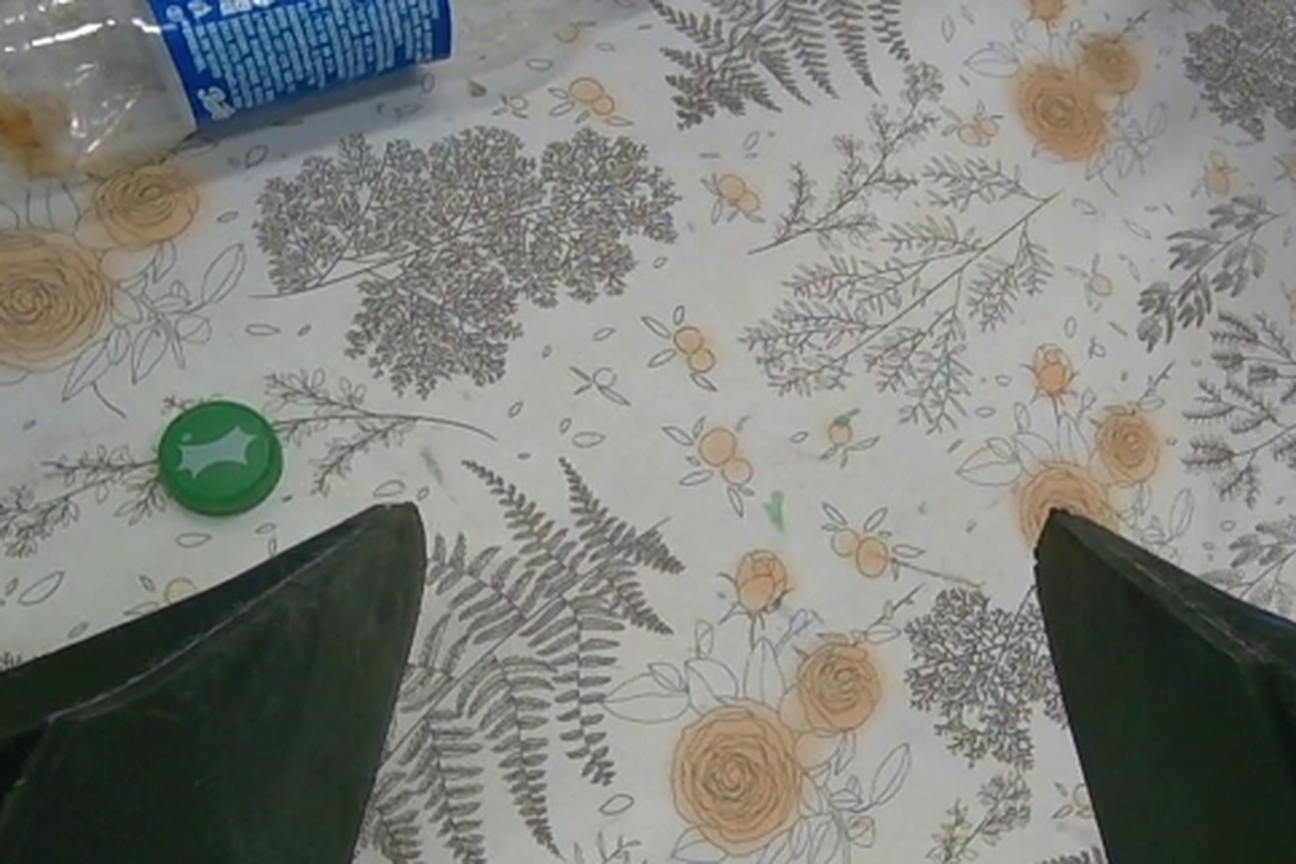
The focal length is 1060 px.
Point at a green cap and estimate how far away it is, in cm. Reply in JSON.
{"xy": [221, 457], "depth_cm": 27.5}
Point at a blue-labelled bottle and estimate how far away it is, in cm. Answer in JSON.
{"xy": [73, 36], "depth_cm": 26.8}
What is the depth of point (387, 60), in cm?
30.7
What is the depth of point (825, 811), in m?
0.308
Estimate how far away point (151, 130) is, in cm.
29.3
